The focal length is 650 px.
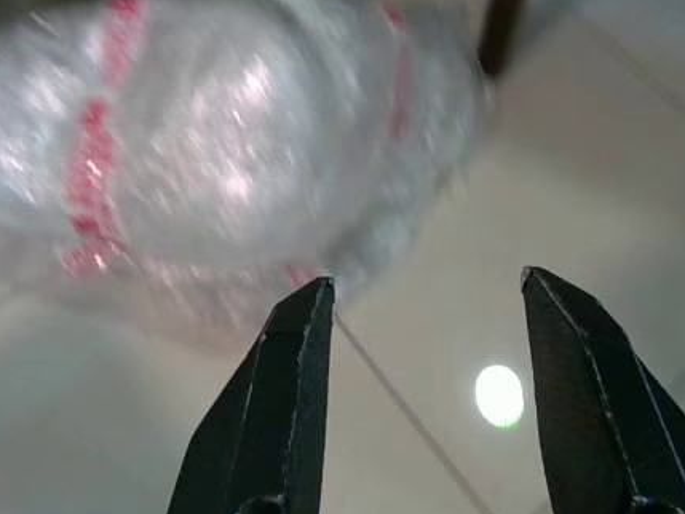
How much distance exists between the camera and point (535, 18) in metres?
0.860

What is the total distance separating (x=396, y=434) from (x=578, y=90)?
0.500 m

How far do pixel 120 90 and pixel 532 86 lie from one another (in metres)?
0.529

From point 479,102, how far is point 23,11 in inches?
18.68

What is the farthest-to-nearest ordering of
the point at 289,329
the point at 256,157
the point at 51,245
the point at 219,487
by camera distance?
the point at 51,245 > the point at 256,157 > the point at 289,329 > the point at 219,487

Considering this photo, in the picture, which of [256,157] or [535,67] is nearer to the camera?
[256,157]

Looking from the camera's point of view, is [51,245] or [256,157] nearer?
[256,157]

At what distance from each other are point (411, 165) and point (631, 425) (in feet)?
1.953

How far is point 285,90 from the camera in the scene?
1.675ft

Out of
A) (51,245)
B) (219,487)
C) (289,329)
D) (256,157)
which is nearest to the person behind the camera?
(219,487)

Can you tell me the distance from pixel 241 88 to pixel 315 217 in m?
0.123

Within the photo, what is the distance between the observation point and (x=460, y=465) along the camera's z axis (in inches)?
25.17

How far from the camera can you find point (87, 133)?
0.532 metres

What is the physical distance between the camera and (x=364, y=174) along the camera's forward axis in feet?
1.890

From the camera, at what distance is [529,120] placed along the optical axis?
2.652 feet

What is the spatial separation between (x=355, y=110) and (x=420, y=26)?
15.5cm

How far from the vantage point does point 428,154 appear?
2.216 ft

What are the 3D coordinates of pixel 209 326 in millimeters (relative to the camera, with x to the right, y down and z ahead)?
(-142, 74, 708)

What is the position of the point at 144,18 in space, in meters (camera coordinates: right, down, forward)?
(-0.166, -0.200, 0.535)

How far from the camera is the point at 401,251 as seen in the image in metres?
0.712

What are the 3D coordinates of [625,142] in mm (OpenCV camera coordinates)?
(360, -146, 800)

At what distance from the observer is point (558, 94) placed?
82.0cm

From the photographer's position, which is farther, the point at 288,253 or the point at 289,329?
the point at 288,253
